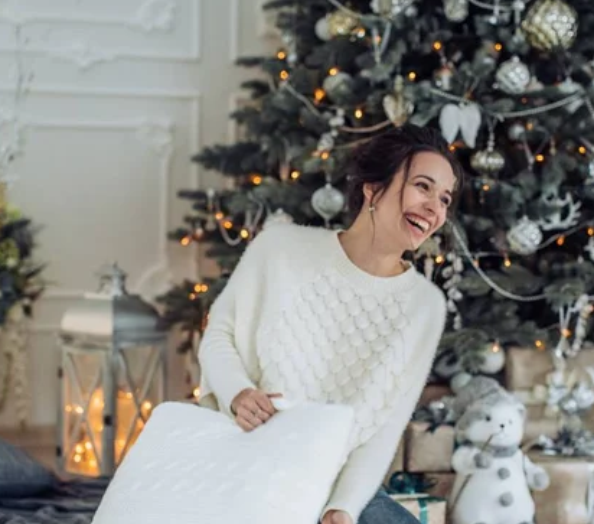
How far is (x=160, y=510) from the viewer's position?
2152mm

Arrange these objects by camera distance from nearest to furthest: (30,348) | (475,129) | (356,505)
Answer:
(356,505) < (475,129) < (30,348)

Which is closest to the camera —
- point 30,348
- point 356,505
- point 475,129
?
point 356,505

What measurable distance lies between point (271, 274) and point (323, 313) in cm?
12

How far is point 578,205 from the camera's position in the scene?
11.5 ft

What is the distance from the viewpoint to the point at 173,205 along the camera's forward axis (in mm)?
4533

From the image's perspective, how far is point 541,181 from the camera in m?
3.49

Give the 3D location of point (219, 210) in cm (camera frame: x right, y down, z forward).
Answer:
(-23, -16, 406)

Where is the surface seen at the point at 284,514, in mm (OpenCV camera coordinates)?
(-19, 396, 2127)

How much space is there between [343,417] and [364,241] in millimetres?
435

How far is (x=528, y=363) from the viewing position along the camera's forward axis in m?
3.58

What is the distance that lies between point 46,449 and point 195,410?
7.04ft

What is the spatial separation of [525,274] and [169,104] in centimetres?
155

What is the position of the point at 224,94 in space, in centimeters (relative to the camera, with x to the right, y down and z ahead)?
(-24, -56, 455)

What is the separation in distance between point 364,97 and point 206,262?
3.89 feet

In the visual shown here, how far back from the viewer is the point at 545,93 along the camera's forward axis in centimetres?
348

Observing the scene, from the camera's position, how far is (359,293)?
2557 millimetres

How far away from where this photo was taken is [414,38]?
140 inches

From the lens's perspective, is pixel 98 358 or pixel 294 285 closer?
pixel 294 285

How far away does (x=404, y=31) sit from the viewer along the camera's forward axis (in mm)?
3575

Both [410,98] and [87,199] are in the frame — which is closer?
[410,98]

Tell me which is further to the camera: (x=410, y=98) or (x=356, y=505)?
(x=410, y=98)

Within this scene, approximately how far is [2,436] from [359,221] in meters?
2.13
